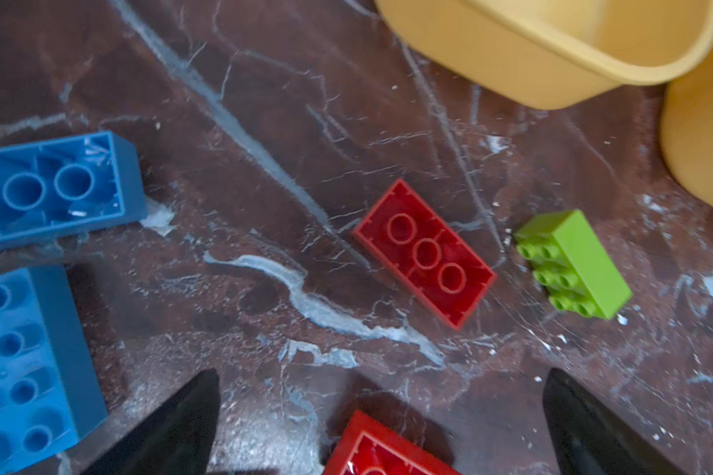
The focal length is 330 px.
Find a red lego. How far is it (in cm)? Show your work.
Location: (405, 234)
Edge pixels: (376, 204), (475, 304)
Size in pixels = sqrt((475 - 376)^2 + (304 - 204)^2) = 141 px
Real size ≈ 6.4 cm
Distance = focal length * real size / size in pixels = 330 * 6.4 / 141 = 15.0 cm
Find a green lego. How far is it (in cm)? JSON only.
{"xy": [581, 279], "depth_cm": 15.8}
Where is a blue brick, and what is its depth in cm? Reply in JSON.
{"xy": [4, 198], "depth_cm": 12.4}
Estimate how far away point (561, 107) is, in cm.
18.5
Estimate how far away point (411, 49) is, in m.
0.185
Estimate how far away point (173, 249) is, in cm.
15.0
